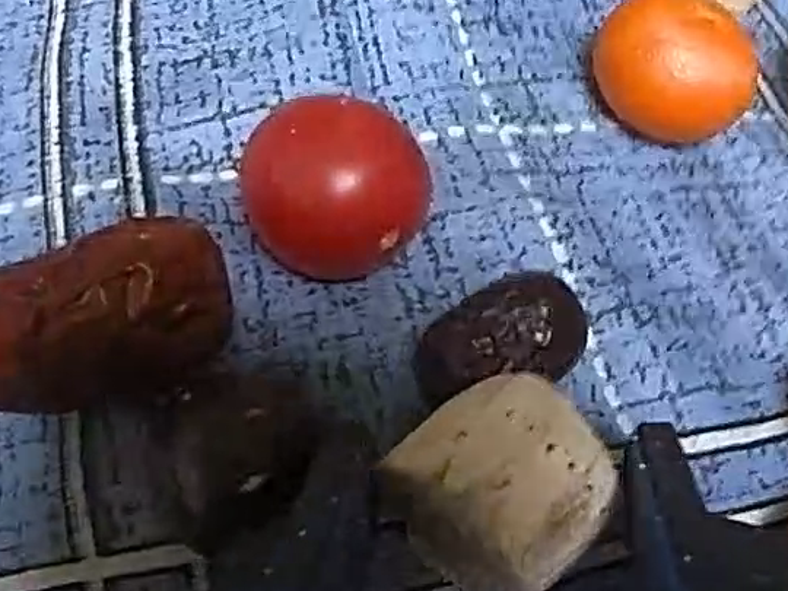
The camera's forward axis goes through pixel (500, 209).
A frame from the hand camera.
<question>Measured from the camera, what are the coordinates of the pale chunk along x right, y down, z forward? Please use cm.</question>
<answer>[0.0, 3.5, 10.4]</answer>
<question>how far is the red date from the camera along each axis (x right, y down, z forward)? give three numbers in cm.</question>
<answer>[-5.8, 1.4, 11.7]</answer>
